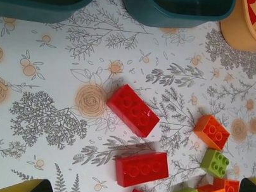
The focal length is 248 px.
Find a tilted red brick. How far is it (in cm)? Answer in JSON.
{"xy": [132, 110], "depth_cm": 30.3}
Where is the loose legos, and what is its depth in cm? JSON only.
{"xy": [142, 168], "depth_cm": 30.0}
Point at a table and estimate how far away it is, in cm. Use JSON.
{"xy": [11, 137], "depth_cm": 25.6}
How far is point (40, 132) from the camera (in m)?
0.27
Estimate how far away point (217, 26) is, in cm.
42.3
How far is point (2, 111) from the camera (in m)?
0.26
